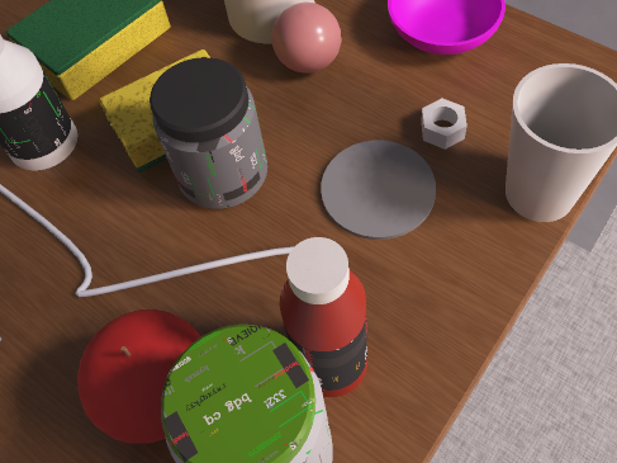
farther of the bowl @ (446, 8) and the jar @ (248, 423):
the bowl
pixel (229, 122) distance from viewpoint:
450 millimetres
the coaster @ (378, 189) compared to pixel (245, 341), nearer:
pixel (245, 341)
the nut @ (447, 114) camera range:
544 millimetres
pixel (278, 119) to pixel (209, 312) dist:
168 millimetres
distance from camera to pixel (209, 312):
489 millimetres
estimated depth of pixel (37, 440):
456 millimetres
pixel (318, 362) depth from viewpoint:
397 millimetres
